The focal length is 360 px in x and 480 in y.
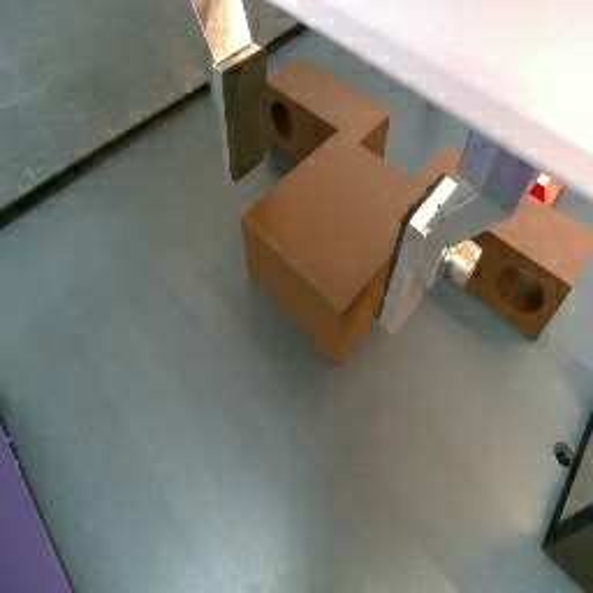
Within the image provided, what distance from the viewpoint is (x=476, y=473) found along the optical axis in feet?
0.452

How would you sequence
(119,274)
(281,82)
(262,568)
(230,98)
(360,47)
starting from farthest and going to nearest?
(281,82) > (119,274) > (230,98) > (262,568) > (360,47)

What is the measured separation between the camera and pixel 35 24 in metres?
0.212

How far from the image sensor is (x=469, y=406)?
0.494 feet

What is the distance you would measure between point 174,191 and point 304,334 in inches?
4.38

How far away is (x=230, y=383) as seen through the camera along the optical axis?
15.9cm

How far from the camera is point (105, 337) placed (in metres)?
0.172

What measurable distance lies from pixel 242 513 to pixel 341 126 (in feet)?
0.495

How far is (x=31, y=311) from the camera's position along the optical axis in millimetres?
180

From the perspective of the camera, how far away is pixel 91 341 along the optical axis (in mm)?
171

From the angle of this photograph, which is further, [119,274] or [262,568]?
[119,274]

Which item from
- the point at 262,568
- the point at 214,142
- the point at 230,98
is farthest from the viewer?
the point at 214,142

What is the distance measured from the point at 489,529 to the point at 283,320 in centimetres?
10.3

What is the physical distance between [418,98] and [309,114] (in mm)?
107

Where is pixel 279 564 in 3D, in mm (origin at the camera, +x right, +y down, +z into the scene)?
(-4, 69, 125)

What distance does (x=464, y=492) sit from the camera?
0.442 feet

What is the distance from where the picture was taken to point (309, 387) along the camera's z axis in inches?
6.17

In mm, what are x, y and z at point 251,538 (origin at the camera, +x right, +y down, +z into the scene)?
(-14, 64, 129)

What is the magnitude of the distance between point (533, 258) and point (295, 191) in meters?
0.104

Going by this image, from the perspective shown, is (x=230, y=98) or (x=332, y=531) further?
(x=230, y=98)

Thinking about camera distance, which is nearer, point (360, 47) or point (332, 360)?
point (360, 47)

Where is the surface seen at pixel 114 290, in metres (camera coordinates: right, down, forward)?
(-0.090, -0.003, 0.185)

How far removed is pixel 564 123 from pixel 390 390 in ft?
0.362
